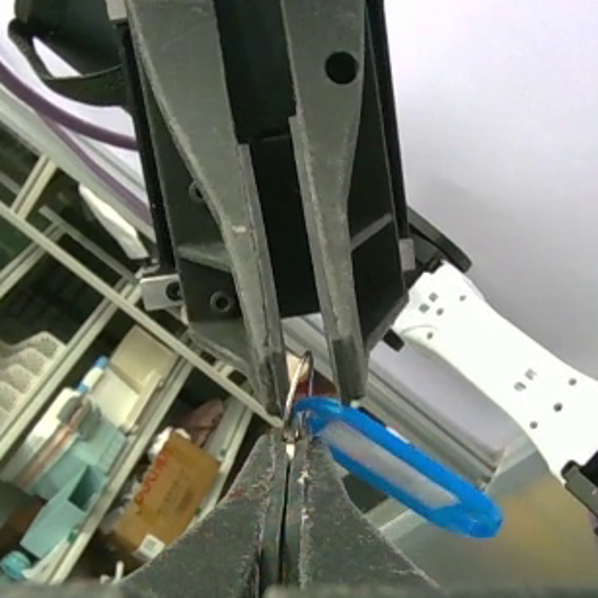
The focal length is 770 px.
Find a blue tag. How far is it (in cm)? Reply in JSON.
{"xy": [404, 474], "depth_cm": 15.8}
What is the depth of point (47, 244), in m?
2.496
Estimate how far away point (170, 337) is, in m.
2.673
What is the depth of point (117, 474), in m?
2.264
